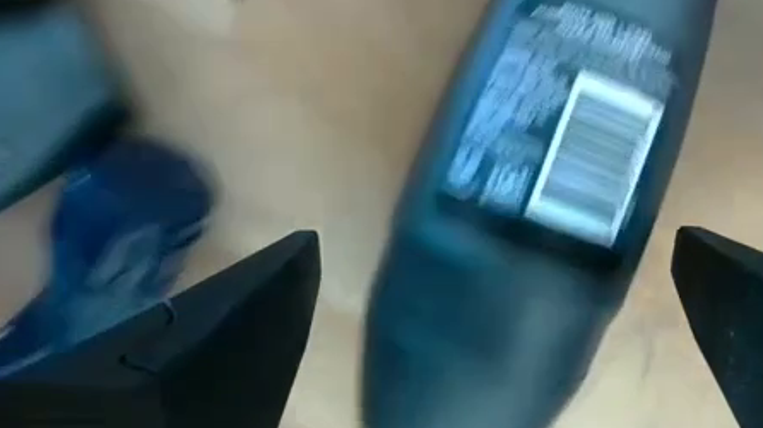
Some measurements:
[request] Measure the sideways offset of the dark grey oval tube at pixel (579, 153) from the jaws.
[reply] 8 millimetres to the right.
[request] In the wrist camera's image, what's the vertical gap between the dark grey oval tube at pixel (579, 153) and the gripper's pointing direction?
[reply] 27 millimetres up.
